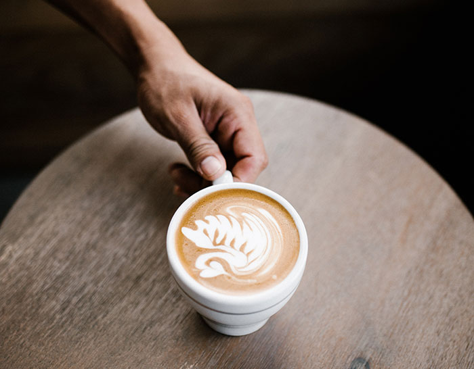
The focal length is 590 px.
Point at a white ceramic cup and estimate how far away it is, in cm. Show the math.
Pixel: (234, 305)
Opposite edges: (219, 178), (245, 333)
Size in the image = √((245 − 219)² + (333 − 178)²) = 157 px
Physical size ≈ 10.8 cm
Depth = focal length × physical size ÷ size in the image = 590 × 10.8 ÷ 157 = 40.6 cm
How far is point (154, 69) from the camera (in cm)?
56.7
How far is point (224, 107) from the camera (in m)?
0.556
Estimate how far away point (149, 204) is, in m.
0.538
